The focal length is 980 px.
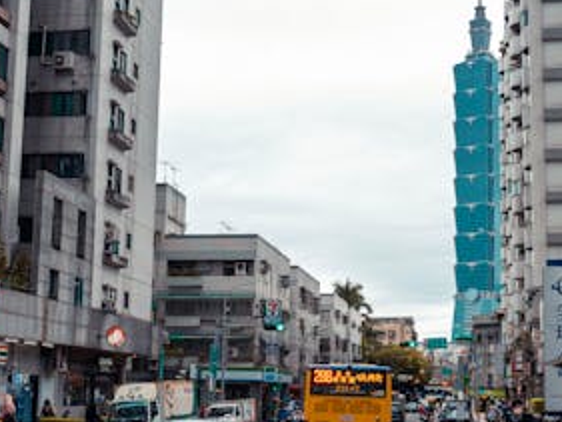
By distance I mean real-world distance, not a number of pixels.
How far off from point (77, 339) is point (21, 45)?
14.2 meters

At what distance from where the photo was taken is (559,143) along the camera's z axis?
63986 mm

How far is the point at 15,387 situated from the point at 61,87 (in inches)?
667

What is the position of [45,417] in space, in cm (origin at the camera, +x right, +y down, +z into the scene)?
(-759, 667, 3196)

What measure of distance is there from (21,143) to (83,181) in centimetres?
399

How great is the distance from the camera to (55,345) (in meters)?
45.1

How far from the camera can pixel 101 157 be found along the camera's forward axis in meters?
51.9

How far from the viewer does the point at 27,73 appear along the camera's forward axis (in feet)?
167

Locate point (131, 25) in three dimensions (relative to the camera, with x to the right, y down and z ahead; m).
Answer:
(-8.14, -10.13, 54.84)

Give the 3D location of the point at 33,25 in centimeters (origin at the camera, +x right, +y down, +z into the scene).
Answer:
(-1299, -974, 5312)

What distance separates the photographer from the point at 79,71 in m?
51.3

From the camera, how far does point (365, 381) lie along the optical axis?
30361mm

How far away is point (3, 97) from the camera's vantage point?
46.5 m

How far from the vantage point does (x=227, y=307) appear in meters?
80.0

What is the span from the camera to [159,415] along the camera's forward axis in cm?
4156

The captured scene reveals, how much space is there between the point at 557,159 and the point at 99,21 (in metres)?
30.6

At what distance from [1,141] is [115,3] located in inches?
461

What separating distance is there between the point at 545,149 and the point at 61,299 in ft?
110
